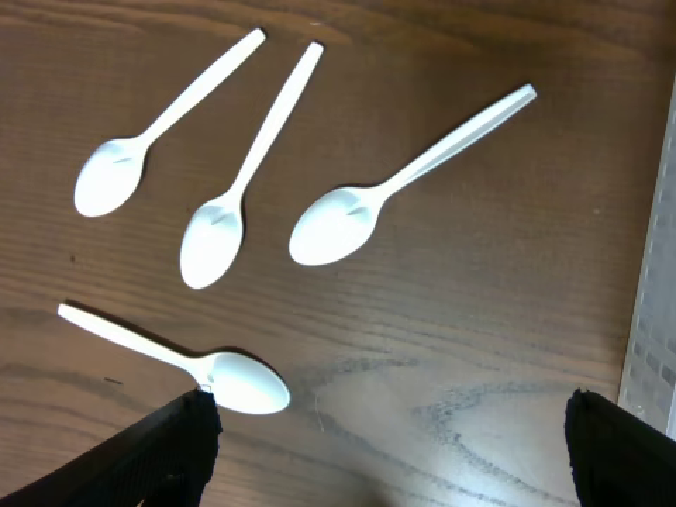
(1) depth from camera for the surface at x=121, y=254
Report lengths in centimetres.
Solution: 31.6 cm
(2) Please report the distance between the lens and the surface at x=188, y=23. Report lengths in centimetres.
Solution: 29.1 cm
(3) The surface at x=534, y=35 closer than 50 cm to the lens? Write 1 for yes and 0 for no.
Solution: 1
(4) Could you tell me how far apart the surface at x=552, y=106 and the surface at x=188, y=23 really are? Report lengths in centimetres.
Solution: 22.4 cm
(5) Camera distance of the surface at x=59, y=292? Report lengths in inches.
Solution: 13.0 in
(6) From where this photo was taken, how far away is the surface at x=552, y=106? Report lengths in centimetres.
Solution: 24.1 cm
